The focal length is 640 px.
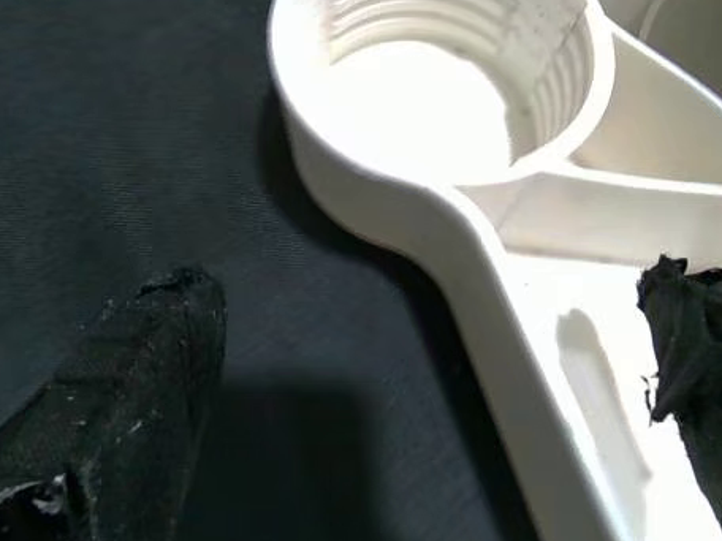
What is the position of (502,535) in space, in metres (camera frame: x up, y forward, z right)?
(-0.048, 0.119, 0.026)

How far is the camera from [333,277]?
13.1 centimetres

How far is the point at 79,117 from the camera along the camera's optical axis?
133 mm

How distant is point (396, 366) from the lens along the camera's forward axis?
5.02 inches

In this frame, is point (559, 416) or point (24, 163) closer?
point (559, 416)

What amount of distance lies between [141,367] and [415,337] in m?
0.066

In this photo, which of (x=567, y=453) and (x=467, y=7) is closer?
(x=567, y=453)

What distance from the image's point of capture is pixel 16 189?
128mm

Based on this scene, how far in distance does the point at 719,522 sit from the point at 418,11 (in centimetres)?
11.7

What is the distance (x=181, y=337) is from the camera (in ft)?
0.279

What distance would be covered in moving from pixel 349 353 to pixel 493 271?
42 millimetres

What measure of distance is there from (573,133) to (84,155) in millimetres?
95

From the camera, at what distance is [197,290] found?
0.315ft

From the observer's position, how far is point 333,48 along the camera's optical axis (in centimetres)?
14.2

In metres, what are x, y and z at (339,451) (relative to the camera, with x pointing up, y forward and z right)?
(-0.033, 0.120, -0.004)

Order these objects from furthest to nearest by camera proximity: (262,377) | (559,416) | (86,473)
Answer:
(262,377) → (559,416) → (86,473)

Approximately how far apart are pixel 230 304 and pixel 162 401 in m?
0.048

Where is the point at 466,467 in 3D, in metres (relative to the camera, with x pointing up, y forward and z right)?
(-0.037, 0.123, 0.020)

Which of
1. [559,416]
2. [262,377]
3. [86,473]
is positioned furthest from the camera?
[262,377]

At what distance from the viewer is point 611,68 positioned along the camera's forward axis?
11.6cm

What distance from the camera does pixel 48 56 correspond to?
0.448 ft

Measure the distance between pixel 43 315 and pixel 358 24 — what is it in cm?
8.9

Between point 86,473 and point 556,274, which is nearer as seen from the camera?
point 86,473
